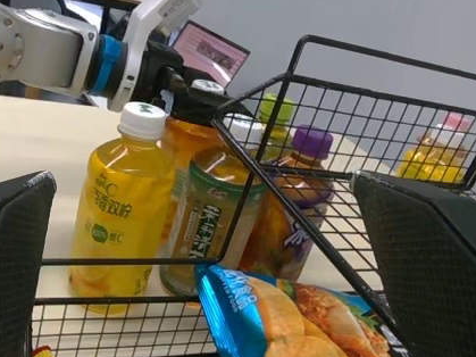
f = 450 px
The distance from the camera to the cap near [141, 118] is 11.6 in.
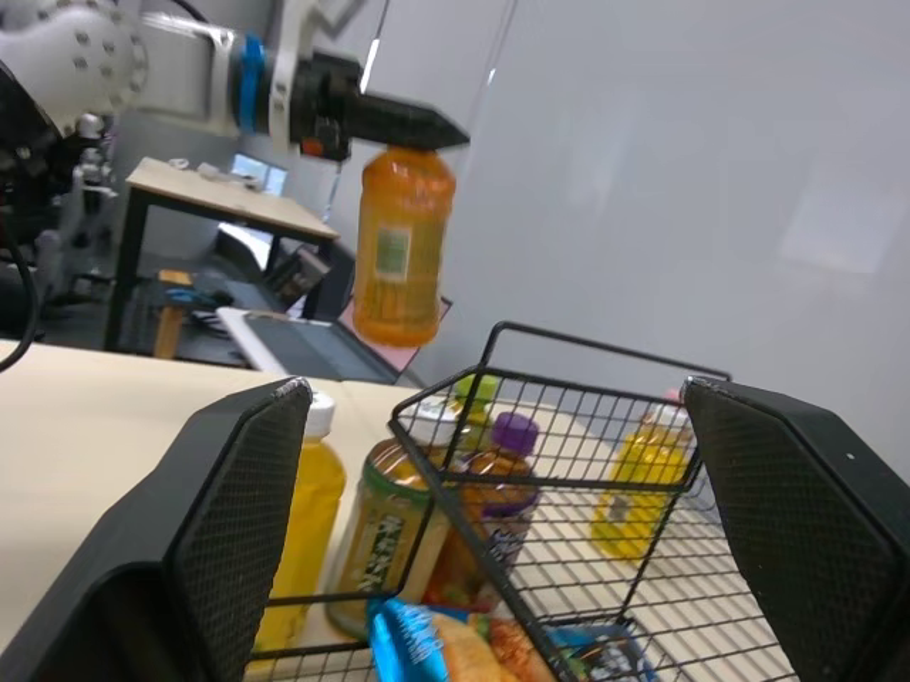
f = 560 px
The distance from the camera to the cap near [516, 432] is 14.1 in.
